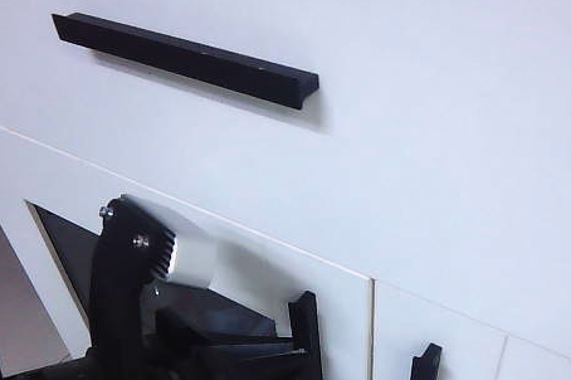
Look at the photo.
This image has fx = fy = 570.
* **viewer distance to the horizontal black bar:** 9.6 inches
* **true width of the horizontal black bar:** 0.6 inches
